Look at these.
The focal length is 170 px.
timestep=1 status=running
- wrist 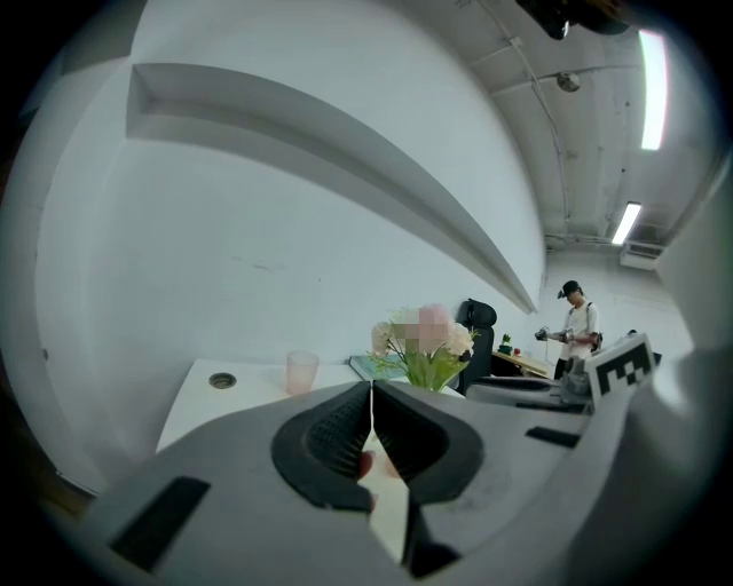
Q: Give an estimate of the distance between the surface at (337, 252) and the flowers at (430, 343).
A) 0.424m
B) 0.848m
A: A
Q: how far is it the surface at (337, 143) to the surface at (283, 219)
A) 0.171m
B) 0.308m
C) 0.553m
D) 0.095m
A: B
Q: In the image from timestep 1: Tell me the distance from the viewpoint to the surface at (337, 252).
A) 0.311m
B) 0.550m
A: B
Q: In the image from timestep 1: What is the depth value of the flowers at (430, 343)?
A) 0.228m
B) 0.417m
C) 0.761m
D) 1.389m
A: A
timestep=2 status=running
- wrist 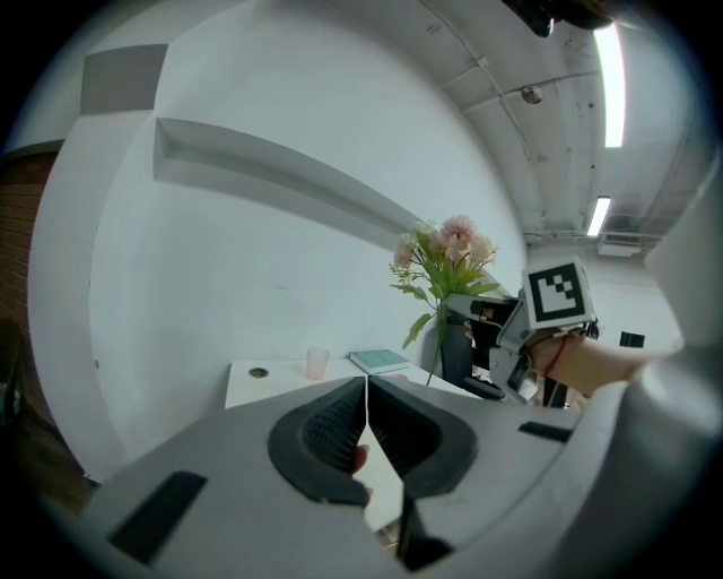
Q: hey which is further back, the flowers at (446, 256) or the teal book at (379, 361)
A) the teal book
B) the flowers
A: A
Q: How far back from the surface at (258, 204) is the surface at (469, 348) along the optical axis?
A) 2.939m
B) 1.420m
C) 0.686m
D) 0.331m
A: C
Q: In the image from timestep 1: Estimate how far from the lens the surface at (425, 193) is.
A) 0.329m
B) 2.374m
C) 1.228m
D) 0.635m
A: D
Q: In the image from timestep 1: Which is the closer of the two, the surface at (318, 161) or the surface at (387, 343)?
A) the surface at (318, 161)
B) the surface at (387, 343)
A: B
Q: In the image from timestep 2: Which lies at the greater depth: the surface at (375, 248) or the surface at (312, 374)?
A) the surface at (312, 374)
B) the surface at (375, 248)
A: B
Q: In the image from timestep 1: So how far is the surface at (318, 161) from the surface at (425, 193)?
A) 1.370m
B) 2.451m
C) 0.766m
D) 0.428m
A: D
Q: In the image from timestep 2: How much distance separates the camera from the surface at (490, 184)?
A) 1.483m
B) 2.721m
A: A
